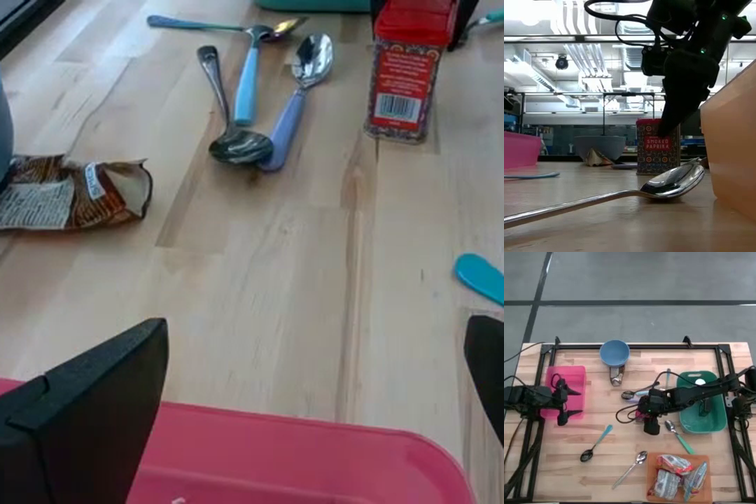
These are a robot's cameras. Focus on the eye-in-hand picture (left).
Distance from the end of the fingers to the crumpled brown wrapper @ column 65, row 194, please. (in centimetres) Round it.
~25 cm
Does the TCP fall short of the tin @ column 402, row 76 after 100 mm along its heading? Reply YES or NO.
YES
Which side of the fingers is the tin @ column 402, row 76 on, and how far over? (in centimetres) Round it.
7 cm to the right
